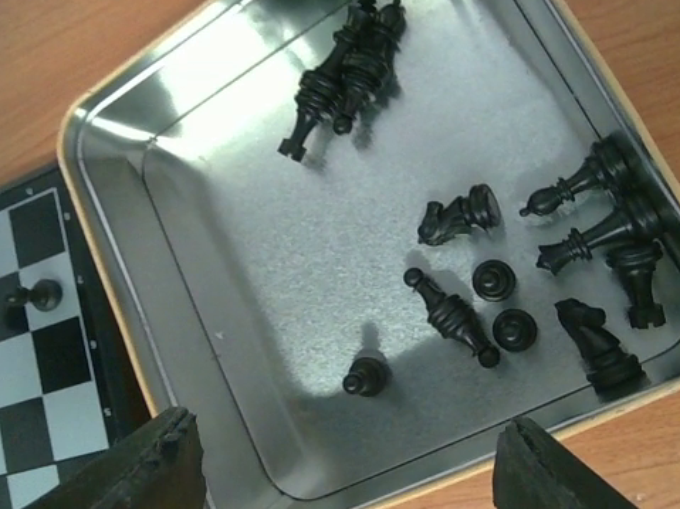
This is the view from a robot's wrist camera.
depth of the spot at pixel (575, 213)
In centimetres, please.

approximately 20.3 centimetres

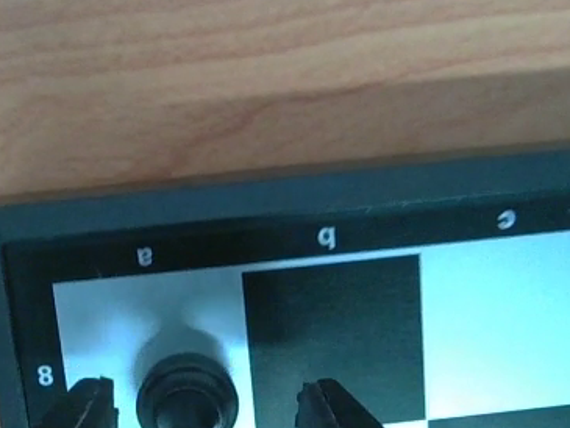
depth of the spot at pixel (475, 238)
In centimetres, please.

approximately 11.3 centimetres

